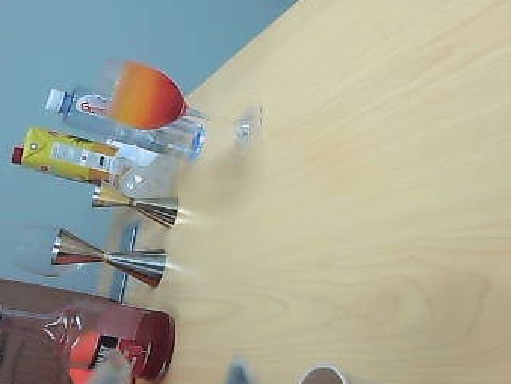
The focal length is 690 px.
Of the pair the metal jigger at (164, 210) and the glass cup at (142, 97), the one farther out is the metal jigger.
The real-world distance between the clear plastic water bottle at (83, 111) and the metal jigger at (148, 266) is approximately 25.4 cm.
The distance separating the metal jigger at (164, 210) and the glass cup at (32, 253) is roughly 20.2 cm.
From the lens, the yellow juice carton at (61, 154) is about 117.0 cm away.
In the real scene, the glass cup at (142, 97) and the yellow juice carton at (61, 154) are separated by 42.1 cm, point to point.
